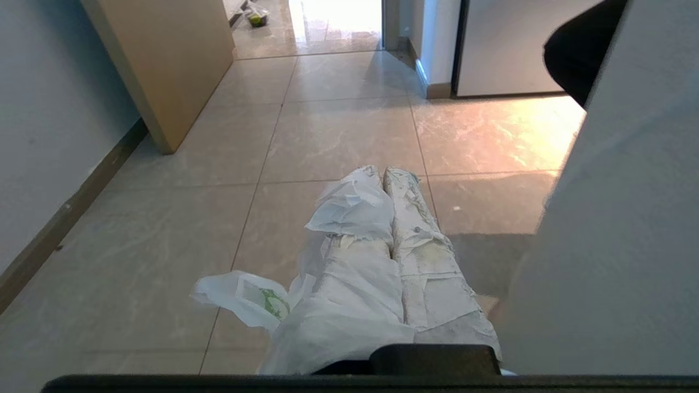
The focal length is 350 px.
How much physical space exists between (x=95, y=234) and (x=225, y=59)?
129.6cm

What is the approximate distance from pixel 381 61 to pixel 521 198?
124.5cm

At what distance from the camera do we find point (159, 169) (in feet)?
4.543

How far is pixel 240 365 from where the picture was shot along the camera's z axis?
797 millimetres

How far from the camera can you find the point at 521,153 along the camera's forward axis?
130.4 cm

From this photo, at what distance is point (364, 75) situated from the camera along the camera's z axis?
1.900 meters

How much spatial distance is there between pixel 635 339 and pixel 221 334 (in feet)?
2.653

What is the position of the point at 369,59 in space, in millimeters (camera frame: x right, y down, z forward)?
(108, -810, 2049)

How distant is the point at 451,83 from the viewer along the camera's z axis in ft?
5.287

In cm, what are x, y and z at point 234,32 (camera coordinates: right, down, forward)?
(-86.4, -123.4, 260.1)

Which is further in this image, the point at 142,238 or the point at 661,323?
the point at 142,238

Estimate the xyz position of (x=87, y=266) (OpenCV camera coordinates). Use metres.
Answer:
(-0.784, 0.200, 1.043)

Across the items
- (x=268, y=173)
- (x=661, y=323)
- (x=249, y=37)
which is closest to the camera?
(x=661, y=323)

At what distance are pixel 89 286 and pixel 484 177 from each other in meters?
1.262

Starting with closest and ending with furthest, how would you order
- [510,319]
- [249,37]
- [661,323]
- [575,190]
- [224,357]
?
1. [661,323]
2. [575,190]
3. [510,319]
4. [224,357]
5. [249,37]

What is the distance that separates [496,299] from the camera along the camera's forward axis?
2.874 ft

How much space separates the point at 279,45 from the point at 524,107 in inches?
63.20

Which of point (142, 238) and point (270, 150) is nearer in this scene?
point (142, 238)

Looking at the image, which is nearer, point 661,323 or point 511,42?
point 661,323

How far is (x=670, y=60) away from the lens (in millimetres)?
295

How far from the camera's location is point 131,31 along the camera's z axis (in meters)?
1.210

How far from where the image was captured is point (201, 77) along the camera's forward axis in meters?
1.723

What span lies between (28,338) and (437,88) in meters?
1.662
